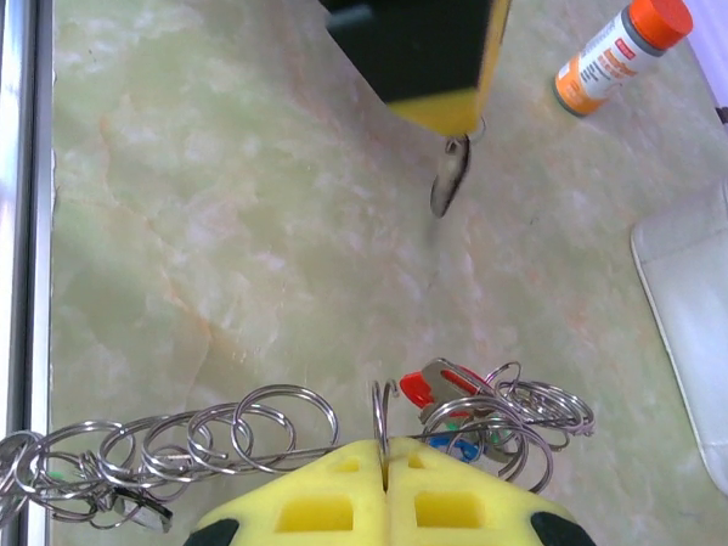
Can you estimate how far the spot at x=216, y=303 is from the spot at x=383, y=384?
Options: 18 cm | 11 cm
11 cm
Along the viewing direction, how far away is the spot at x=399, y=469?
Options: 8 cm | 4 cm
8 cm
Give the depth of the spot at x=216, y=303 relative to the camera.
Options: 26 cm | 17 cm
26 cm
